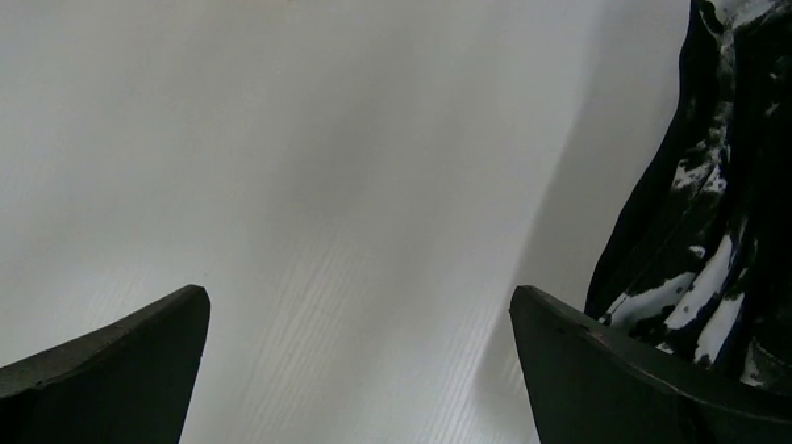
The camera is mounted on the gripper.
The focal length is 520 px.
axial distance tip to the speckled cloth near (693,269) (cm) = 5.8
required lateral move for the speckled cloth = right
